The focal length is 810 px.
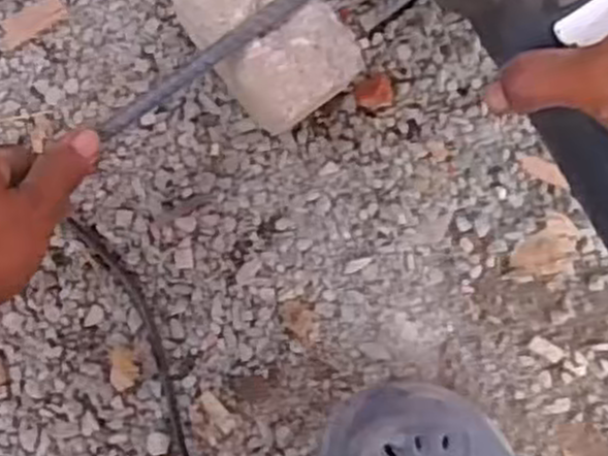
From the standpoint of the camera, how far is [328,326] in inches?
20.98

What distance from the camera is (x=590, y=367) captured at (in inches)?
21.78

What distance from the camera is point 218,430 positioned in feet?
1.730

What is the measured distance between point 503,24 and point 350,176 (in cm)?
16.2

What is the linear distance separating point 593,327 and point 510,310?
50 millimetres

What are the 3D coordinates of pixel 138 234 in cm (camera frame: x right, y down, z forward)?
(-10.7, 0.4, 51.1)

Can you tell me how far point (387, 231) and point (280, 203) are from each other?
0.068 m

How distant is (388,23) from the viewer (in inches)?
20.22

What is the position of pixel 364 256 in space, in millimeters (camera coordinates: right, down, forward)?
(34, 16, 532)

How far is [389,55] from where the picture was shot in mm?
519

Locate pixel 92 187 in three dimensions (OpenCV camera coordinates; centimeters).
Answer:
(-13.7, -2.6, 50.6)

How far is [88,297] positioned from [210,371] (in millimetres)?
90

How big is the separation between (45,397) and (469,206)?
293 mm

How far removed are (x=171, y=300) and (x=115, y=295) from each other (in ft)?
0.120

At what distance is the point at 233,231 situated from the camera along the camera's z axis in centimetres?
52.1

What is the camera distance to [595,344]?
554 millimetres

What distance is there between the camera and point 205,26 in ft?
1.421

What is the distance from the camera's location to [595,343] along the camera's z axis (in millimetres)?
553
